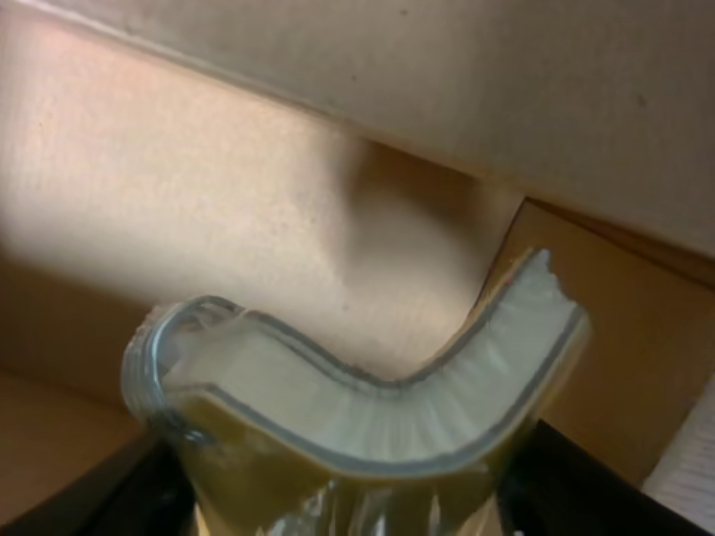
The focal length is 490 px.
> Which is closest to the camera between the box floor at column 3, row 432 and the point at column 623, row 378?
The point at column 623, row 378.
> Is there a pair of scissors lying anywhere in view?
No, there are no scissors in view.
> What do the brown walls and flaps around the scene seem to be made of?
They seem to be made of cardboard.
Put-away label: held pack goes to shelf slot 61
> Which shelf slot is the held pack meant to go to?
Slot 61
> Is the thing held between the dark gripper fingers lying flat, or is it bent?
It is bent, with its top edge curving in a U shape.
